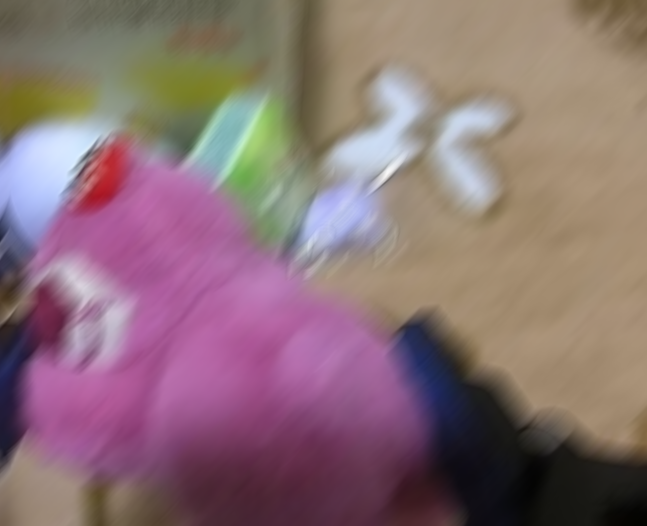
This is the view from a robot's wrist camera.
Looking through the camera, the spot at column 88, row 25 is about 17 centimeters away.
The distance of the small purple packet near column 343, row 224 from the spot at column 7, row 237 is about 14 centimeters.
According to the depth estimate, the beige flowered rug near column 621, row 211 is 24 centimeters from the camera.
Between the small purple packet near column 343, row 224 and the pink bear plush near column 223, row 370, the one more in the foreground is the pink bear plush.
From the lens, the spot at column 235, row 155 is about 19 centimeters away.
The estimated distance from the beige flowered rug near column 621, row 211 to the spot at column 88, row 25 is 25 centimeters.
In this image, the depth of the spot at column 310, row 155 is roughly 26 centimeters.
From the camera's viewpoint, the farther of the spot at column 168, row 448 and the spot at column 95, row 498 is the spot at column 95, row 498.
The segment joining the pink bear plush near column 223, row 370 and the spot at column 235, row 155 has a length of 12 centimeters.
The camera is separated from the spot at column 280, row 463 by 8 centimeters.
